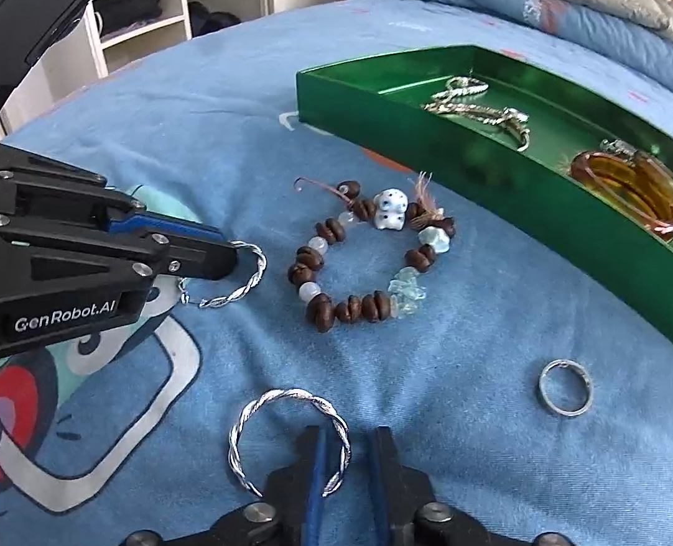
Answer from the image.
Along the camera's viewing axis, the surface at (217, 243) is 15 centimetres out.
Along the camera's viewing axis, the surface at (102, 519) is 9 centimetres out.
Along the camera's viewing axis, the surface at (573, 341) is 12 centimetres out.
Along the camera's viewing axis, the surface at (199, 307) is 14 centimetres out.
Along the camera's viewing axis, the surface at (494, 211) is 17 centimetres out.
